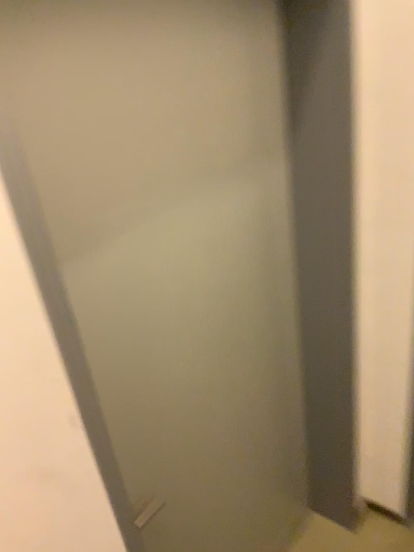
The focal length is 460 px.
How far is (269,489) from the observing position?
1593 millimetres

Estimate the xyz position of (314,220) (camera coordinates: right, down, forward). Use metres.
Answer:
(0.34, -0.15, 1.43)

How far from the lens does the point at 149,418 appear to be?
3.61 ft

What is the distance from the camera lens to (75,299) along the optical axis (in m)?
0.94

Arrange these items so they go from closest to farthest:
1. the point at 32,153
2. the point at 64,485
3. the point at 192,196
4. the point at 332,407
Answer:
the point at 64,485
the point at 32,153
the point at 192,196
the point at 332,407

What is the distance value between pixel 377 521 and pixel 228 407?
1163mm

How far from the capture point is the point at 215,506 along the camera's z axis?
1.39 m

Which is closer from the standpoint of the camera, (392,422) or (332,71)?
(332,71)

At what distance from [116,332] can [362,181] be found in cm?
85

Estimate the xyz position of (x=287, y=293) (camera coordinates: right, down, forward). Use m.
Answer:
(0.27, 0.08, 1.53)

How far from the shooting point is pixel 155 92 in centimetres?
94

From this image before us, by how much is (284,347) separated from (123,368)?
30.6 inches

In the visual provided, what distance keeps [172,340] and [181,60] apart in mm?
624

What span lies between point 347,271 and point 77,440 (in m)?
1.12

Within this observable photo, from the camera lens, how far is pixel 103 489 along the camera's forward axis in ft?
2.38

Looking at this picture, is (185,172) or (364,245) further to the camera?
(364,245)

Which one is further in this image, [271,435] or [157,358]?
[271,435]

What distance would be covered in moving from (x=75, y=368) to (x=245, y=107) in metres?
0.76

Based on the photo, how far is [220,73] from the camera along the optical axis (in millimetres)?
1077

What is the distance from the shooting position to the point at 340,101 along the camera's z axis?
51.6 inches

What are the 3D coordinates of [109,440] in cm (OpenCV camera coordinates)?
(-22, 39, 105)

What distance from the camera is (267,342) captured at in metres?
1.35

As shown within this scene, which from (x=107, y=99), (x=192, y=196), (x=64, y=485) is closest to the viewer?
(x=64, y=485)
